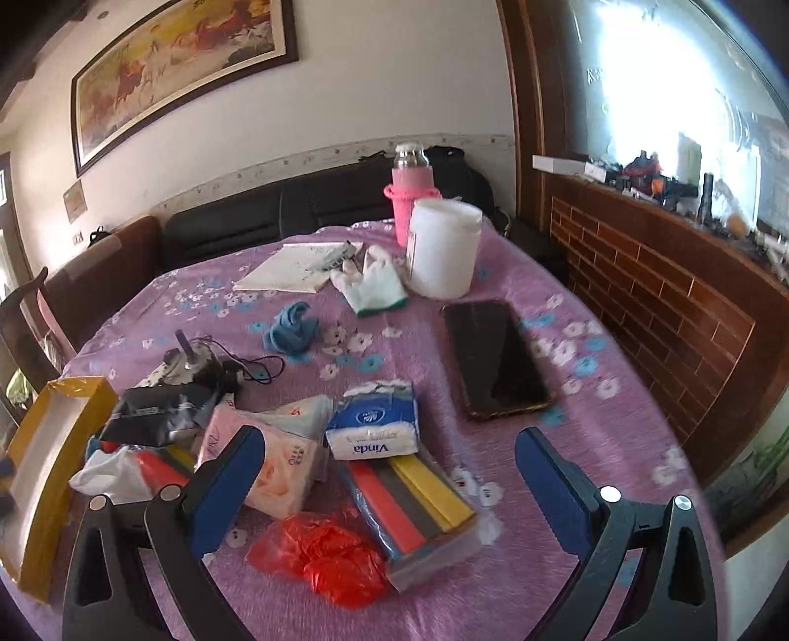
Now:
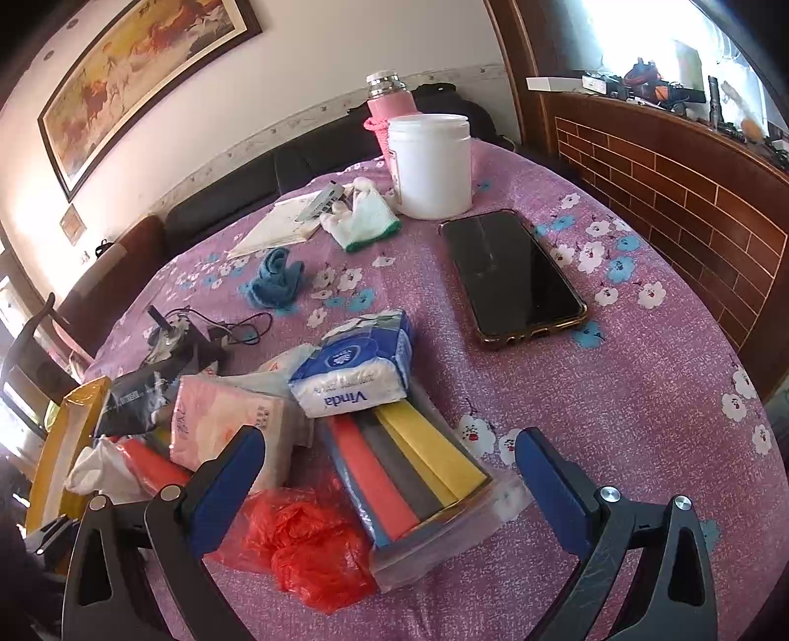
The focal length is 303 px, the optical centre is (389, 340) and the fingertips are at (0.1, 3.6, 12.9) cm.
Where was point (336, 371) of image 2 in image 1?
[366, 427]
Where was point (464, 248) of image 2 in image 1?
[460, 333]
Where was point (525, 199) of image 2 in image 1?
[516, 293]
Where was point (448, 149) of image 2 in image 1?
[461, 240]
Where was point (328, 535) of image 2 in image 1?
[353, 549]
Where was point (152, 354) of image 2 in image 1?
[170, 373]
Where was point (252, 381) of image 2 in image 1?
[282, 421]
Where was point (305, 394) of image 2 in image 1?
[338, 441]
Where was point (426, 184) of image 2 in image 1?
[436, 267]
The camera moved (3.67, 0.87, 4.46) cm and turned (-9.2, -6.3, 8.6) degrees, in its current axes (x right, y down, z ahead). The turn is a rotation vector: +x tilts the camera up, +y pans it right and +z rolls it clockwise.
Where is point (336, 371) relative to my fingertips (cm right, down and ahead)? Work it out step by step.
In image 1: (366, 427)
Lens distortion: small
Corrected for the turn = (366, 427) rotated by (9.2, 6.3, -8.6) degrees = (409, 376)
Disparity in x = 409 − 336 = 73 px
Pixels from centre = 409 − 389 = 20 px
Depth = (focal length × move right − pixels from centre × move ahead) ÷ disparity = (303 × 3.67 − 20 × 4.46) ÷ 73 = (1112.01 − 89.2) ÷ 73 = 1022.81 ÷ 73 = 14.0 cm
Right of the camera = (x − centre x) × depth ÷ focal length = (336 − 389) × 14.0 ÷ 303 = -2.4 cm
Down from the camera = (y − centre y) × depth ÷ focal length = (371 − 340) × 14.0 ÷ 303 = 1.4 cm
Offset = (right, down, depth) − fingertips = (-2.4, 1.4, 14.0) − (0.1, 3.6, 12.9) = (-2.5, -2.2, 1.1) cm
Between the fingers? no
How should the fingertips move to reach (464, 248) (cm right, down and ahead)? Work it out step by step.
In image 1: (460, 333)
Lens distortion: small
Corrected for the turn = (460, 333) rotated by (9.2, 6.3, -8.6) degrees = (492, 269)
Disparity in x = 492 − 464 = 28 px
Pixels from centre = 492 − 389 = 103 px
Depth = (focal length × move right − pixels from centre × move ahead) ÷ disparity = (303 × 3.67 − 103 × 4.46) ÷ 28 = (1112.01 − 459.38) ÷ 28 = 652.63 ÷ 28 = 23.3 cm
Right of the camera ≈ 6.1 cm
Down from the camera ≈ -7.4 cm
Offset = (right, down, depth) − fingertips = (6.1, -7.4, 23.3) − (0.1, 3.6, 12.9) = (6.0, -11.0, 10.4) cm
Between the fingers? no
